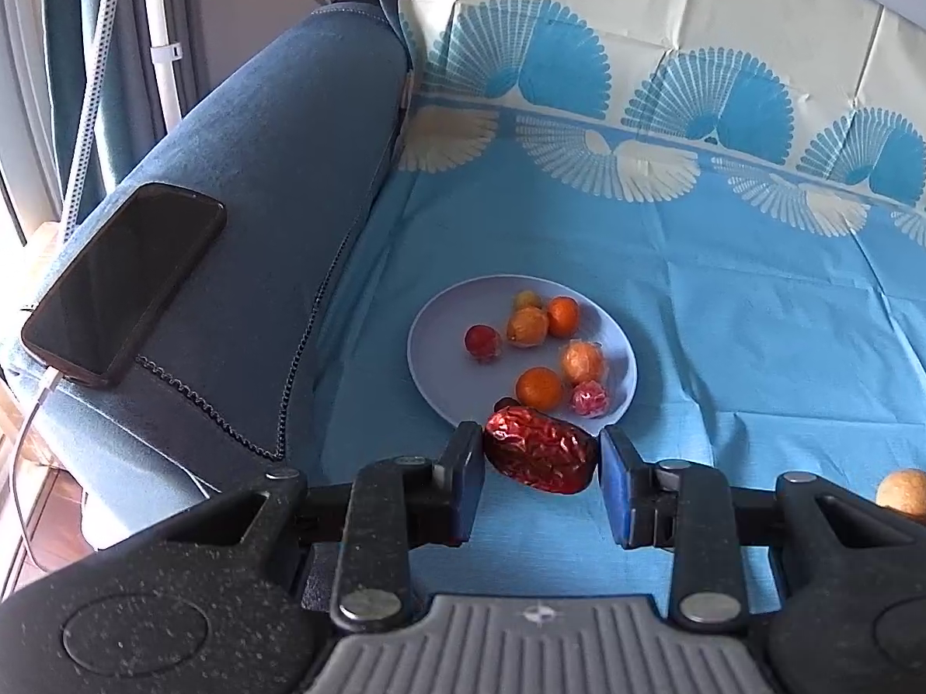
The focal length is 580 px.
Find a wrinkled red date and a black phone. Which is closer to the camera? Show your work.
Wrinkled red date: at (545, 452), depth ≈ 13.6 cm
Black phone: at (92, 320), depth ≈ 25.1 cm
Compare the depths: 13.6 < 25.1
Closer: wrinkled red date
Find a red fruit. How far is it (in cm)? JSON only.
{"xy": [481, 337], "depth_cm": 48.4}
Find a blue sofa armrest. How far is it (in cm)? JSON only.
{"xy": [290, 141], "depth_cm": 45.7}
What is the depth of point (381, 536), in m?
0.075
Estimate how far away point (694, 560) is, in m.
0.070
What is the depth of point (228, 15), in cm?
87.3
